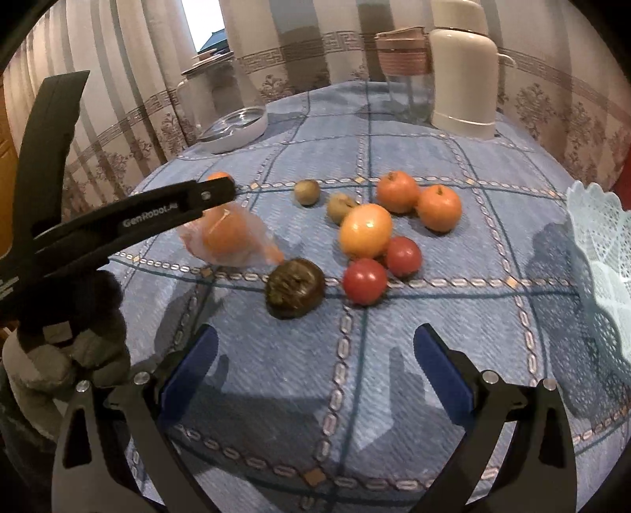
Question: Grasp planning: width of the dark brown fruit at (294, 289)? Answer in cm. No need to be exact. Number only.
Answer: 4

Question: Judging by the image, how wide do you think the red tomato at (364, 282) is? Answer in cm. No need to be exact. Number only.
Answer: 3

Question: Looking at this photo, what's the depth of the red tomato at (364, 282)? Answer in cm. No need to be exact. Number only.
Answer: 15

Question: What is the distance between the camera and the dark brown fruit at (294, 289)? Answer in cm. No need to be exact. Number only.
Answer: 16

